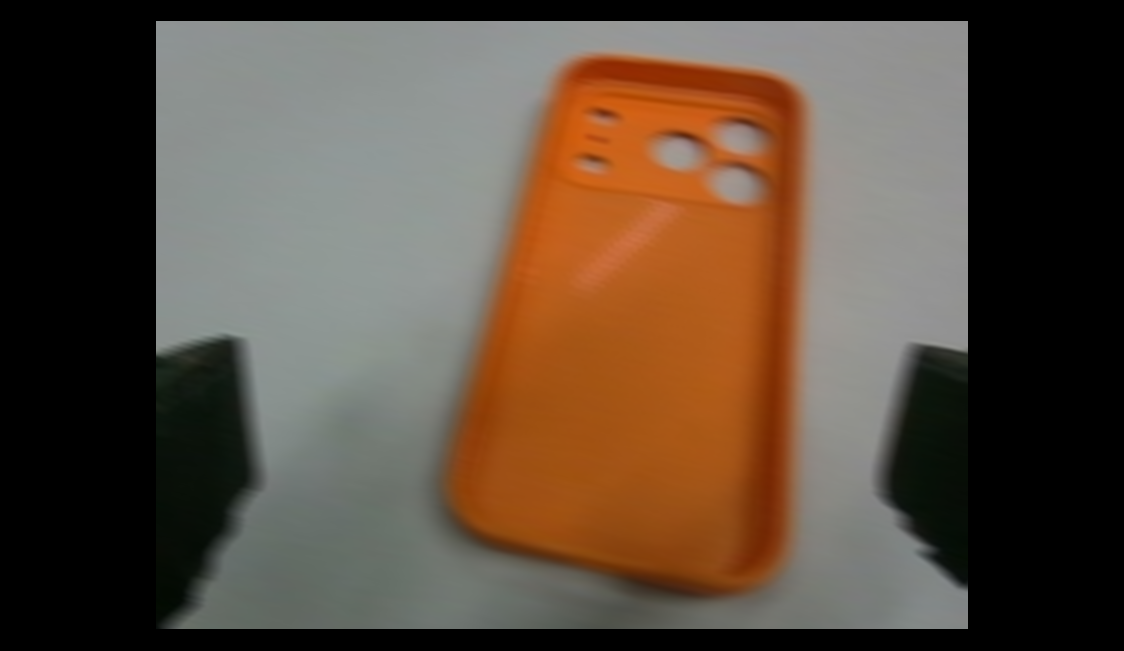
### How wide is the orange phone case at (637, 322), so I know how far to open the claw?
7.7 cm

